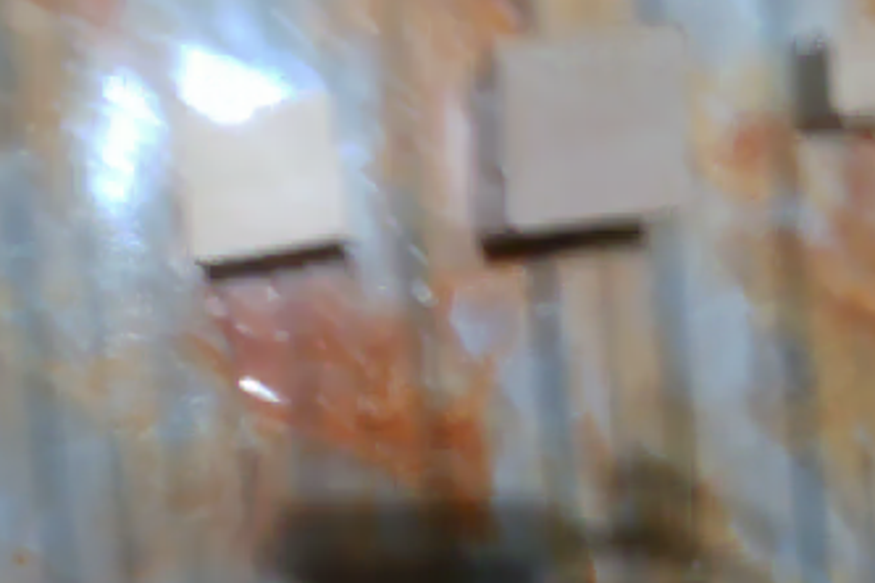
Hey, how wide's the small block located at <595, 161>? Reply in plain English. It's about 5.6 centimetres across.
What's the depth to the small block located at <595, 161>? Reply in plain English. It's about 36.3 centimetres away.
